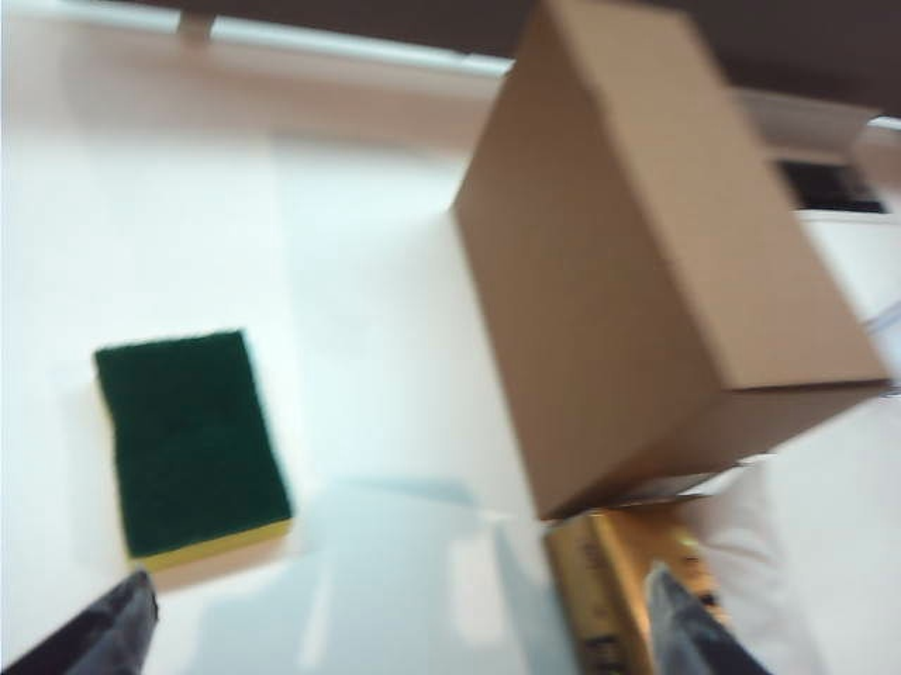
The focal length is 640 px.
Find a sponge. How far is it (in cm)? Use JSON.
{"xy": [202, 488], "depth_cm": 28.4}
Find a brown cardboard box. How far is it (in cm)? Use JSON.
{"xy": [673, 331], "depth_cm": 25.2}
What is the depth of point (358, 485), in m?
0.339
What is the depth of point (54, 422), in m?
0.304
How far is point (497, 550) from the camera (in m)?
0.348
